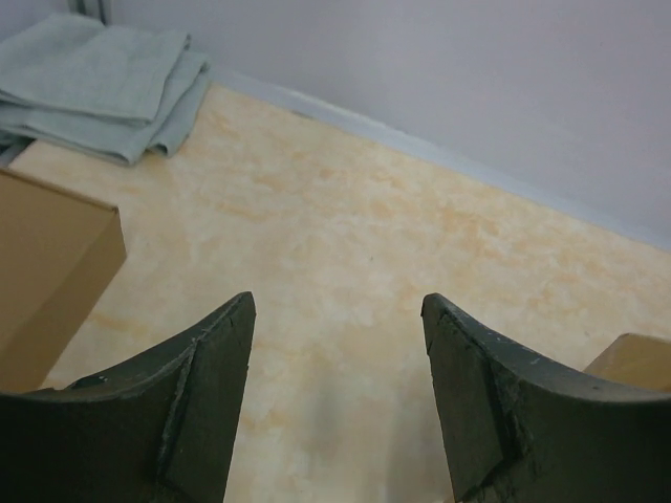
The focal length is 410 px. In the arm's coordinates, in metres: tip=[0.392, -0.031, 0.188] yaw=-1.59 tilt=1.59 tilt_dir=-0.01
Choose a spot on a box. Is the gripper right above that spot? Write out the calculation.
Box: at (61, 238)
Where the gripper would land: (267, 443)
Gap right in the image ≈ -0.152 m
Gap up in the image ≈ 0.088 m
Image right, in the arm's axes = (cos(yaw), sin(yaw)) = (cos(-1.59), sin(-1.59)) = (-0.019, -1.000)
Image up, in the arm's axes = (-sin(yaw), cos(yaw)) = (1.000, -0.019)
Move = gap right · image right + gap up · image up = -0.152 · (-0.019, -1.000) + 0.088 · (1.000, -0.019) = (0.091, 0.150) m
Target = tip + move = (0.392, -0.031) + (0.091, 0.150) = (0.483, 0.119) m
Length of the move = √(0.091² + 0.150²) = 0.175 m
Lined up (within 0.02 m)? 0.175 ≥ 0.02, so no
